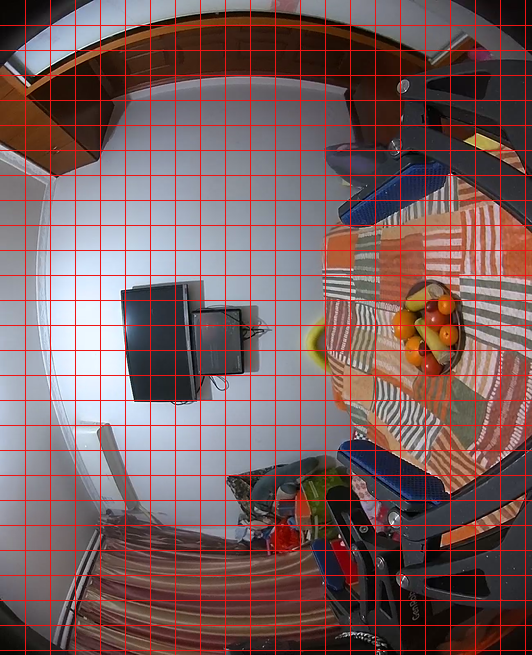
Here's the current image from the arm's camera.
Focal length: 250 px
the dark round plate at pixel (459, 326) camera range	0.35m
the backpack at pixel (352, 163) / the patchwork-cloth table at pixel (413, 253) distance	1.15m
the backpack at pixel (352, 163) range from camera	1.21m
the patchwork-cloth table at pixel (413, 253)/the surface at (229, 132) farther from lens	the surface at (229, 132)
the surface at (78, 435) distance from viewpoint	1.36m
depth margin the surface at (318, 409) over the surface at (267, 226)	0.23m
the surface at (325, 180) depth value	1.46m
